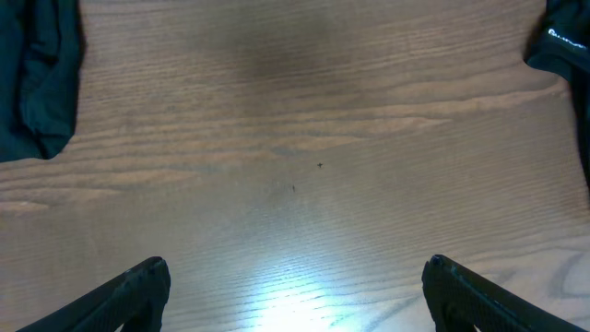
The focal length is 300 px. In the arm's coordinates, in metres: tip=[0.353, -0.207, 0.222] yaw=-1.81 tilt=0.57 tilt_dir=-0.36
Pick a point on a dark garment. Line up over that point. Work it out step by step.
Dark garment: pixel (40, 22)
Where the gripper would land: (278, 220)
Offset right in the image ≈ -0.248 m
Offset up in the image ≈ 0.198 m
Image right, in the arm's axes = (cos(yaw), sin(yaw)) = (cos(-1.81), sin(-1.81)) = (-0.237, -0.972)
Image up, in the arm's axes = (-sin(yaw), cos(yaw)) = (0.972, -0.237)
Move = offset right × image right + offset up × image up = -0.248 × (-0.237, -0.972) + 0.198 × (0.972, -0.237) = (0.251, 0.194) m
Target = tip + move = (0.353, -0.207) + (0.251, 0.194) = (0.604, -0.013) m
Distance to move = √(0.251² + 0.194²) = 0.317 m
Lined up before moving (within 0.02 m)? 0.317 ≥ 0.02, so no
